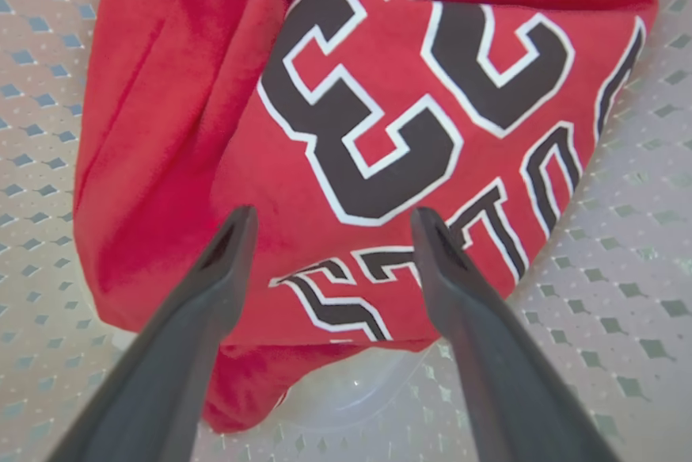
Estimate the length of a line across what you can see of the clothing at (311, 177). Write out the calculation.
Real size ≈ 18.3 cm
Endpoints: (76, 177), (579, 177)
Apparent size = 579 - 76 = 503 px
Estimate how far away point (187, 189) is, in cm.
14.4
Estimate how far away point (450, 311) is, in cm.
7.6
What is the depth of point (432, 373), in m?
0.17
